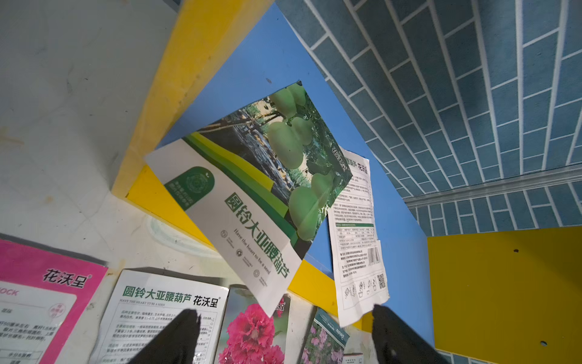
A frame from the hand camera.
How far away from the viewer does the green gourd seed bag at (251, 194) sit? Looks like 0.136 m.
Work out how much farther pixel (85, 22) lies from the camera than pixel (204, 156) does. by 0.093 m
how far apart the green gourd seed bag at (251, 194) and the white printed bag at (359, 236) Approximately 0.152 m.
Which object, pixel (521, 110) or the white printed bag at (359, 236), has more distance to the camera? Pixel (521, 110) is the farther one.
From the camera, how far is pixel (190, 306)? Maybe 0.231 m.
